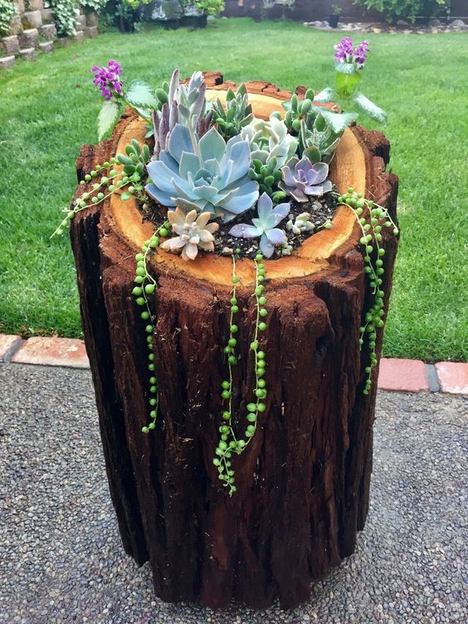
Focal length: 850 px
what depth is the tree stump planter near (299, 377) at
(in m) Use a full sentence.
The scene depth at the tree stump planter near (299, 377) is 1.20 meters.

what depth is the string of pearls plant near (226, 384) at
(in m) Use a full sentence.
The scene depth at the string of pearls plant near (226, 384) is 1.20 meters.

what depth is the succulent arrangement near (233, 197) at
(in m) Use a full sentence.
The scene depth at the succulent arrangement near (233, 197) is 1.23 meters.

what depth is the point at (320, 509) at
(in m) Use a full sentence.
The scene depth at the point at (320, 509) is 1.41 meters.

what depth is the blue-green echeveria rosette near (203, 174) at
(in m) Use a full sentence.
The scene depth at the blue-green echeveria rosette near (203, 174) is 1.21 meters.

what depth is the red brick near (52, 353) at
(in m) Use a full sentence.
The scene depth at the red brick near (52, 353) is 2.09 meters.

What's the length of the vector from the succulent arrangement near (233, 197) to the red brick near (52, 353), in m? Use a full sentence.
A string stretched from the succulent arrangement near (233, 197) to the red brick near (52, 353) would measure 1.01 meters.

